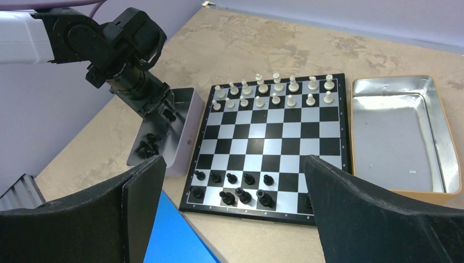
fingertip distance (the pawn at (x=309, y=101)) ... 323 millimetres
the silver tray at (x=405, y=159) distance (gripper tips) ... 327 millimetres
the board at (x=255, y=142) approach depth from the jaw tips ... 181 millimetres
